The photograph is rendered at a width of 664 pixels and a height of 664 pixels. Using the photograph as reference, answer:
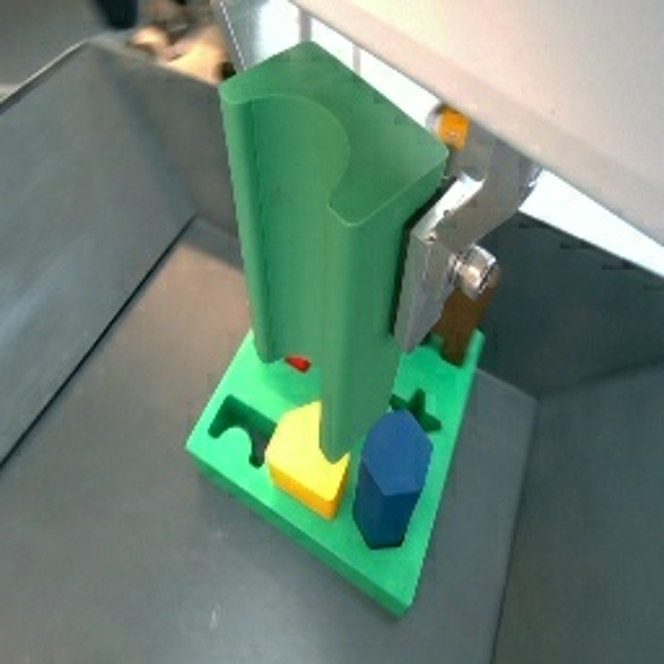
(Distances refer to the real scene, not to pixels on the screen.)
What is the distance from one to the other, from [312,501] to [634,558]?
0.256 metres

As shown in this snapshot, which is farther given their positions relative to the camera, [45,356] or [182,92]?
[182,92]

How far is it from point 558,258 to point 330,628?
335mm

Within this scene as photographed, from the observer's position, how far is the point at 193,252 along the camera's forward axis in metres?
0.563

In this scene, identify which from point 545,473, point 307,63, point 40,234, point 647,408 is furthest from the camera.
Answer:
point 40,234

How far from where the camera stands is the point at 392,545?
13.58 inches

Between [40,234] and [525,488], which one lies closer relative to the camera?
[525,488]

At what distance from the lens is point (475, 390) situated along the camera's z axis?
0.472 m

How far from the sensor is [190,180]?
1.866 ft

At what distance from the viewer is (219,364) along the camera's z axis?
485mm

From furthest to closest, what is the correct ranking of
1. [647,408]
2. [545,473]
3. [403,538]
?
[545,473], [647,408], [403,538]

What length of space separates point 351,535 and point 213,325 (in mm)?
267

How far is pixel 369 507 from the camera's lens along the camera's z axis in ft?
0.989

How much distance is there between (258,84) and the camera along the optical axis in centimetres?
12.5

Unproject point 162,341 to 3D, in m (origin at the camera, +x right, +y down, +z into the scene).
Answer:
(-0.201, 0.008, 0.499)

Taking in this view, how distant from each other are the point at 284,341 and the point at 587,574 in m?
0.317

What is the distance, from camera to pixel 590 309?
1.281 ft

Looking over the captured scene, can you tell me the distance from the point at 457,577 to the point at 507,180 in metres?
0.365

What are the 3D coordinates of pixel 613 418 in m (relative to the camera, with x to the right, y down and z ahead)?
(0.279, 0.063, 0.386)

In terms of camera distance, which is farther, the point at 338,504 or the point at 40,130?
the point at 40,130

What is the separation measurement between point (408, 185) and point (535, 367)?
409 mm

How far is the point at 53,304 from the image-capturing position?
1.535 ft

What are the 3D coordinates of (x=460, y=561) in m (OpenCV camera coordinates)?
(0.131, 0.167, 0.389)
